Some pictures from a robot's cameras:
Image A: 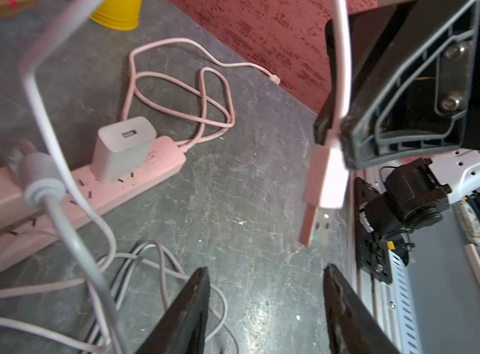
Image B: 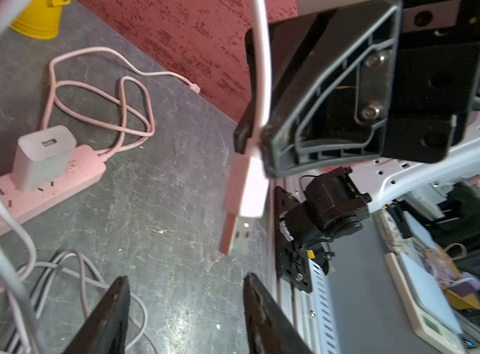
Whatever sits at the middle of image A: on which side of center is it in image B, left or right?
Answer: left
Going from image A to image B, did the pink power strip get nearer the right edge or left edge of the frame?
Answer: left edge
